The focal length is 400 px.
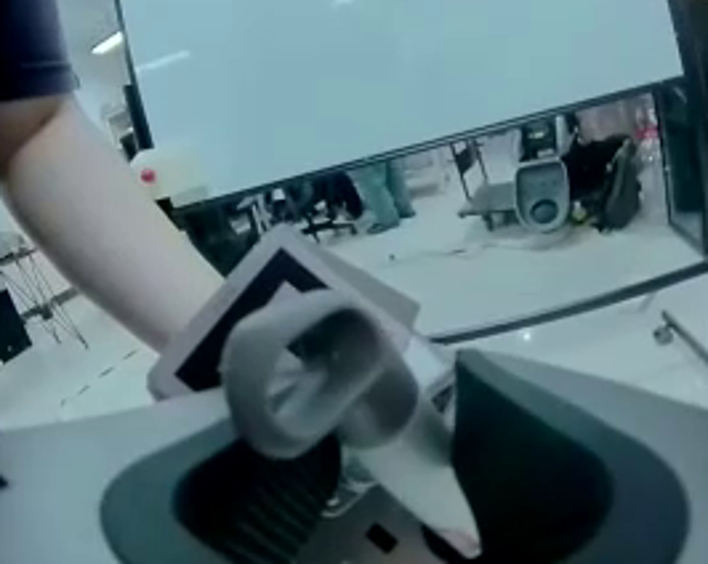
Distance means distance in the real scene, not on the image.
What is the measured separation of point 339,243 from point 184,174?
2330 mm

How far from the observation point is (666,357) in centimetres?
104.5

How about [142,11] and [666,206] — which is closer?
[142,11]

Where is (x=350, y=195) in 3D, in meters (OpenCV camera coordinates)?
(-0.039, -0.700, 3.247)

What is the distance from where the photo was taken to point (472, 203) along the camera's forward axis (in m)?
2.36

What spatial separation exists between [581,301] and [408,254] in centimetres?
171.0

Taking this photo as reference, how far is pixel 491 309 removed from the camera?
166.7 cm

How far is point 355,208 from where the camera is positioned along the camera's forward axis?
10.813 feet

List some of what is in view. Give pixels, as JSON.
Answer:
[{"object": "grey handle", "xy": [310, 371]}]

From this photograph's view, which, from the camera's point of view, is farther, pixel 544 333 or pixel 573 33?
pixel 544 333

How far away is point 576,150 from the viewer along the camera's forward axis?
2.02 m

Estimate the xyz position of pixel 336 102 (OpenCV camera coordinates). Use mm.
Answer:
(-40, -348, 731)

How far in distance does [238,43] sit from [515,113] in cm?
58.8

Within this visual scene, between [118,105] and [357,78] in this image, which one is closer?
[357,78]

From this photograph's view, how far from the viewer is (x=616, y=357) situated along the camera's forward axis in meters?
1.15

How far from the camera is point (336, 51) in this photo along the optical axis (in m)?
0.69

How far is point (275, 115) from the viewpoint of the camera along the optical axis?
0.77 m

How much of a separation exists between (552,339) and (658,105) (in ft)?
3.76
